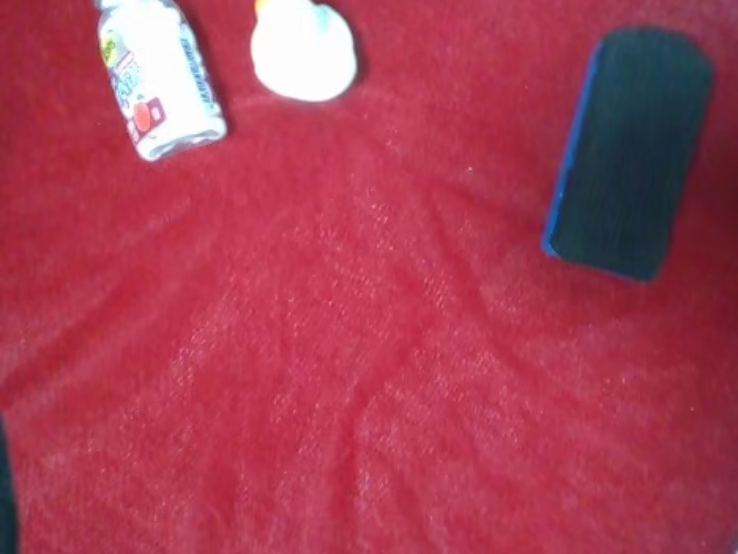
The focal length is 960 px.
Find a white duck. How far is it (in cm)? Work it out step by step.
Pixel: (303, 43)
Edge pixels: (251, 46), (354, 46)
Size in pixels = 354 − 251 = 103 px
Real size ≈ 4.6 cm
Distance from the camera = focal length × real size / size in pixels = 960 × 4.6 / 103 = 42.9 cm
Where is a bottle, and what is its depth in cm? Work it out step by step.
Pixel: (149, 49)
Edge pixels: (108, 67), (193, 37)
Size in pixels = √((193 − 108)² + (67 − 37)²) = 90 px
Real size ≈ 3.9 cm
Distance from the camera = focal length × real size / size in pixels = 960 × 3.9 / 90 = 41.6 cm
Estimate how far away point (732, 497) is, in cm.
45.5
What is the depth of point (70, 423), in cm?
43.1
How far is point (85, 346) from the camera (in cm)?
43.5
